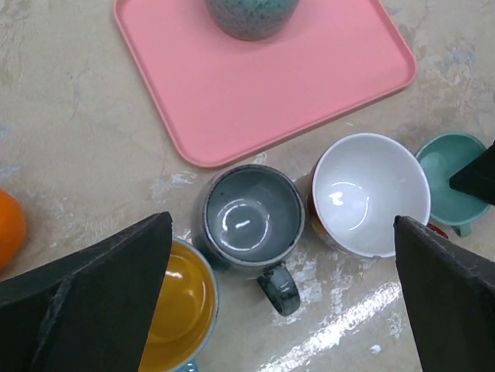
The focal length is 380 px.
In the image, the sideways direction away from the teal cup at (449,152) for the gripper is left.
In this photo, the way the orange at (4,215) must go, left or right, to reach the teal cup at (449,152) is right.
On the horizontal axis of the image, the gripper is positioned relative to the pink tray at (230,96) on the right.
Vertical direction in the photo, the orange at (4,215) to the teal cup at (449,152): up.
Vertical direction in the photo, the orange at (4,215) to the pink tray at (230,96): up.
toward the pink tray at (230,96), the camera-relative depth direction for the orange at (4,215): farther
